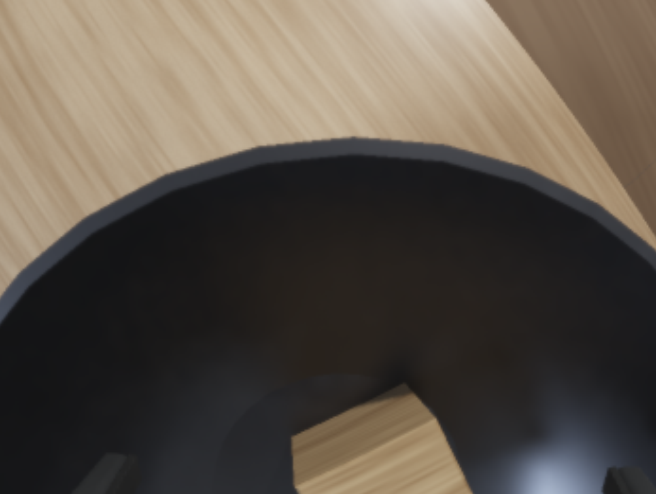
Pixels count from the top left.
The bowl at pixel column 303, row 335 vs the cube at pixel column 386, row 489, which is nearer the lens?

cube

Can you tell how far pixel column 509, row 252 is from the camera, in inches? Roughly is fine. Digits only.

5

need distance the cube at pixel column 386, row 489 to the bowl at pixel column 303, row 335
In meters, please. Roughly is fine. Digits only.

0.05

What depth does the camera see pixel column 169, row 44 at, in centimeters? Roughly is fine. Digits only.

16

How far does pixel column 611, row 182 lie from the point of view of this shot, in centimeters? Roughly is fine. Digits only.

17

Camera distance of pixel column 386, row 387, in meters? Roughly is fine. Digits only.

0.16

